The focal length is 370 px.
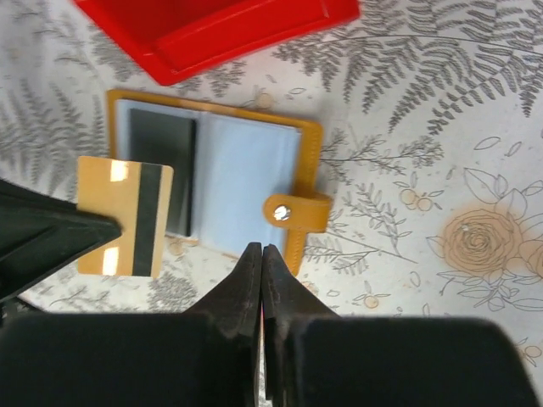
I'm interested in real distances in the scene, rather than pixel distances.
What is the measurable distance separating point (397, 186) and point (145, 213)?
15.6 cm

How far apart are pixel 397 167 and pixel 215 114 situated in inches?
4.60

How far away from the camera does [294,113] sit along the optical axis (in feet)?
0.745

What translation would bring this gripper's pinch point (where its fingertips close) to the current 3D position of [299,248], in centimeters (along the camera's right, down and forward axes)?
(2.2, 1.0, 9.1)

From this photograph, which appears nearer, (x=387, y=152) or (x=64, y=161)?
(x=387, y=152)

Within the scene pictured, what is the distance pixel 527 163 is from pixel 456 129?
0.040 metres

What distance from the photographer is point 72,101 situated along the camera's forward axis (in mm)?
277

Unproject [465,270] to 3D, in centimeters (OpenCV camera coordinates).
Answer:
(11.7, 4.1, 22.2)

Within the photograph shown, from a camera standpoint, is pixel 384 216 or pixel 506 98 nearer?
pixel 506 98

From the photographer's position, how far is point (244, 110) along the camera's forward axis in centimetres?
23.4

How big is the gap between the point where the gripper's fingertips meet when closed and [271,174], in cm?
8.7

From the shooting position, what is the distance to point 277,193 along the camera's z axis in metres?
0.217

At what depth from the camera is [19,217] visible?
20.4 cm

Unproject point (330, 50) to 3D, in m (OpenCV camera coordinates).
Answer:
(0.033, -0.087, 0.210)

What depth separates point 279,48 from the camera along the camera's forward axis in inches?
8.60

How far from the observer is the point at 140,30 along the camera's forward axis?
0.617ft

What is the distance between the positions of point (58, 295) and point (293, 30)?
1.074 ft

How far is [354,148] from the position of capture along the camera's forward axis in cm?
22.2

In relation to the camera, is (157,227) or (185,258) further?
(185,258)

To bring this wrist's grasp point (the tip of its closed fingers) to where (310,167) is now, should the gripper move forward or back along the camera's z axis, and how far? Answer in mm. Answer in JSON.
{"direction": "forward", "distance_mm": 71}

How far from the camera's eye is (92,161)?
0.209 meters

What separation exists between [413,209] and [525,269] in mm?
70

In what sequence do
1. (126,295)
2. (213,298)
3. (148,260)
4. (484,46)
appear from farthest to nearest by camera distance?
(126,295) → (148,260) → (484,46) → (213,298)

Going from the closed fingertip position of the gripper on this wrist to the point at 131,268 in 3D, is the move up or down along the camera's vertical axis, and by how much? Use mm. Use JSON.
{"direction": "down", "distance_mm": 24}

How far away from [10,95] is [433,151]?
32.4 centimetres

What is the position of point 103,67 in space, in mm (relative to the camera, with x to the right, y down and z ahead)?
(-120, -98, 260)

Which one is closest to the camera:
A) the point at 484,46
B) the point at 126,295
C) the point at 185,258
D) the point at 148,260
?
the point at 484,46
